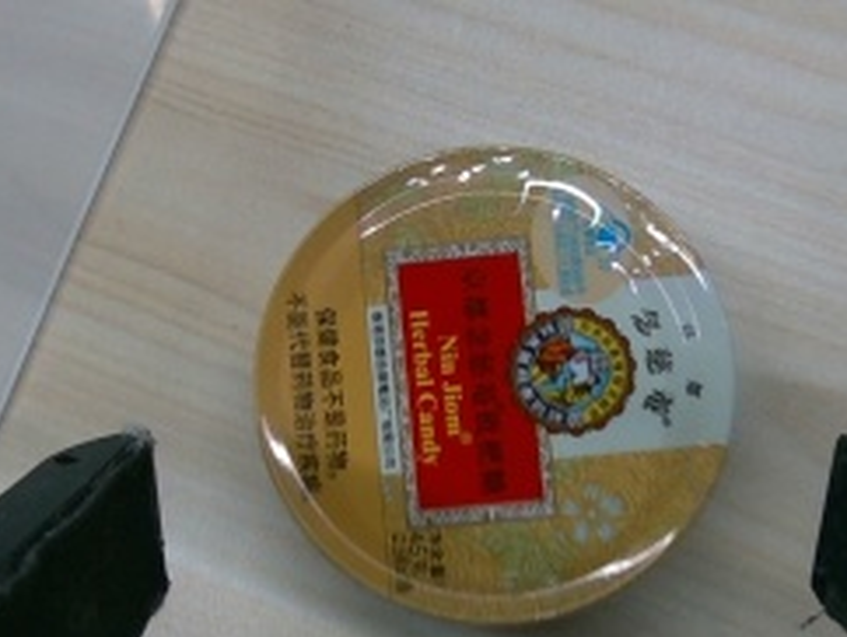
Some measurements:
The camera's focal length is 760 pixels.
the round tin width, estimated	2.7 inches.
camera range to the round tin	4.3 inches.
